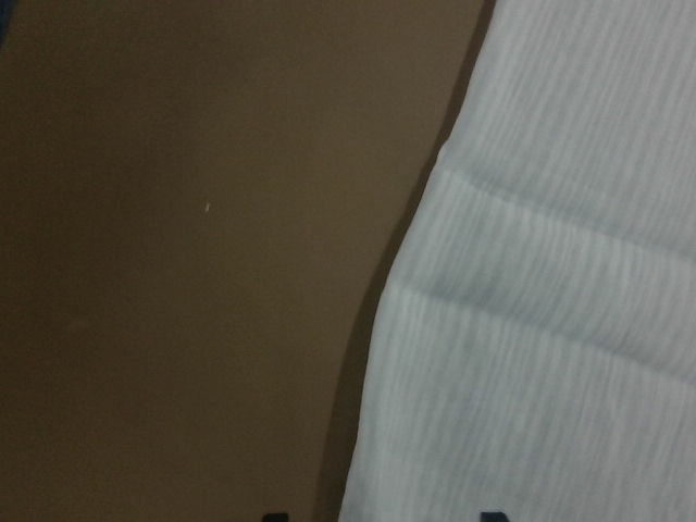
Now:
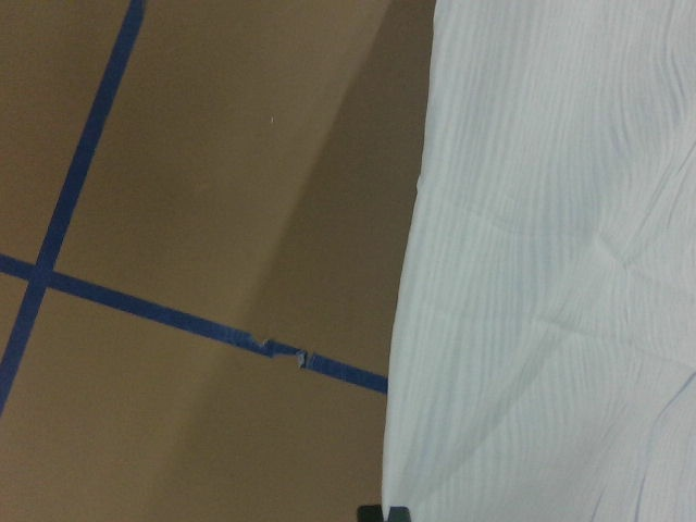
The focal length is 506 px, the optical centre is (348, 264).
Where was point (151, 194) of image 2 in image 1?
out of view
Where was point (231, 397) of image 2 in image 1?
out of view
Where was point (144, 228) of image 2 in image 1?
out of view
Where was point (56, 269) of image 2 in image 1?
out of view
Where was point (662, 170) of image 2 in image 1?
out of view
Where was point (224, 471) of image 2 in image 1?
out of view
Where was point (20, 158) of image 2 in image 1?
out of view
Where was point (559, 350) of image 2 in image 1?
out of view
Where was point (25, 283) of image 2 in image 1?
out of view
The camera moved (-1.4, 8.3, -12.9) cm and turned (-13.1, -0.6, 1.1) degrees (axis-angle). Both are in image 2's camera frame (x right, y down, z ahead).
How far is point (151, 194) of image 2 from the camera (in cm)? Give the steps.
In image 1: out of view, so can't triangulate
Depth ≈ 29.6 cm
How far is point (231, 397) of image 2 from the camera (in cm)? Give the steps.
In image 1: out of view, so can't triangulate
Depth ≈ 31.5 cm
